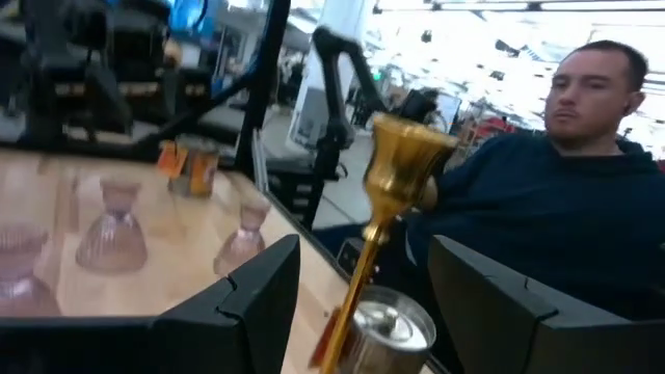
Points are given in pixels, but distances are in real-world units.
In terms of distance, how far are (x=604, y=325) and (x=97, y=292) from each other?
33.5 cm

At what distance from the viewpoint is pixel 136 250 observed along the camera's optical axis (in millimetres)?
334

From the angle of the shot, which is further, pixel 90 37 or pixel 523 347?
pixel 90 37

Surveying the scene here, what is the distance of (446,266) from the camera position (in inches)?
3.66

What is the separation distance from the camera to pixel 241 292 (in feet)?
0.222

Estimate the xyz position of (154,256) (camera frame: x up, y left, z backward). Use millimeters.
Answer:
(-66, 182, -336)

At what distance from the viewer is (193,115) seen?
639 millimetres

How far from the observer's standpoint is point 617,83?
1.661ft

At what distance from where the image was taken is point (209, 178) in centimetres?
53.4

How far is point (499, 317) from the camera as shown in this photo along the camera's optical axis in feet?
0.227

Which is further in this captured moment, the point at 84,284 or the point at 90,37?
the point at 90,37

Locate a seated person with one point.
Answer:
[562,197]

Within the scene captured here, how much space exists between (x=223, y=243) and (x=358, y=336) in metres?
0.217

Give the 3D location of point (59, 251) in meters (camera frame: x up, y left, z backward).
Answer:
(-0.055, 0.247, -0.298)

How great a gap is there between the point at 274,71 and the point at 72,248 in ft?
1.686

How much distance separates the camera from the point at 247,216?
1.264ft

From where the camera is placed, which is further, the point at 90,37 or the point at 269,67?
the point at 269,67

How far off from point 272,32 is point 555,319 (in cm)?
71.7
